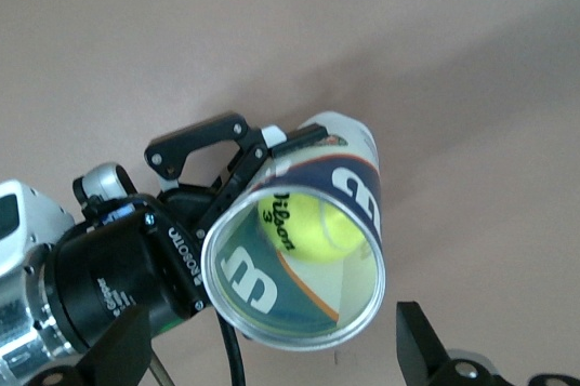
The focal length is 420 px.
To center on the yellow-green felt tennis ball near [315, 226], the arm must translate right.
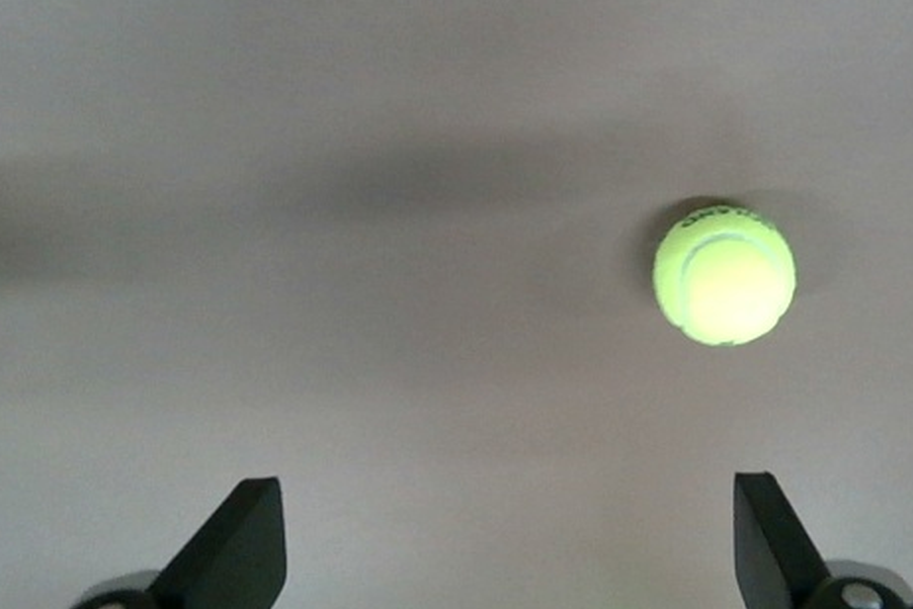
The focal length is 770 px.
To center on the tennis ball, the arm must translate right.
